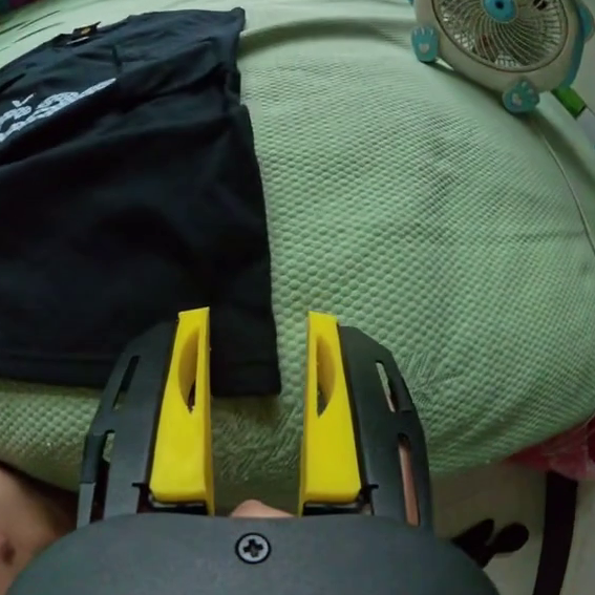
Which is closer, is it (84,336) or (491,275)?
(84,336)

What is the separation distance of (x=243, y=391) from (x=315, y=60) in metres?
0.35

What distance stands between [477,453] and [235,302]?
0.23 metres

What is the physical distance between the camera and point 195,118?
21.1 cm

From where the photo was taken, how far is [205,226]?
17.4 centimetres

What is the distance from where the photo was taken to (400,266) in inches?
7.73

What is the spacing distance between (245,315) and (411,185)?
0.571 ft

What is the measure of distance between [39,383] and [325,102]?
1.079 feet

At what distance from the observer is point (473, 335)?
197 millimetres

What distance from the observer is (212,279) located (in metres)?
0.17

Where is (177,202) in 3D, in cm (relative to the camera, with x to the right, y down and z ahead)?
(-7.8, -6.5, 17.9)

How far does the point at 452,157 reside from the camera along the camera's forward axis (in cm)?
25.5

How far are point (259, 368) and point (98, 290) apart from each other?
4.48 inches

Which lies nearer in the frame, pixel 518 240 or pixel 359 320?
pixel 359 320

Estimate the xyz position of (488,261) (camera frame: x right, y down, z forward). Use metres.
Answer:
(0.165, -0.033, 0.224)

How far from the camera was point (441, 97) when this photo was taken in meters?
0.30

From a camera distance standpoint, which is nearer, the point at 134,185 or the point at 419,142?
the point at 134,185

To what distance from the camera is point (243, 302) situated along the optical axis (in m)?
0.17

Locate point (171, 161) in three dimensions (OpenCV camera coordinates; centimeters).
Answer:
(-9.1, -10.4, 19.2)

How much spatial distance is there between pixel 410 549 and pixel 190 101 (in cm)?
31.3

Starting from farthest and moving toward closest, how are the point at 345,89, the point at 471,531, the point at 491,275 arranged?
1. the point at 471,531
2. the point at 345,89
3. the point at 491,275

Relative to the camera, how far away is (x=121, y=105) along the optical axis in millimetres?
215

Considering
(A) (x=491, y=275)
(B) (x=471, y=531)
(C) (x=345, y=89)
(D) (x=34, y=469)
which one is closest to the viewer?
(D) (x=34, y=469)
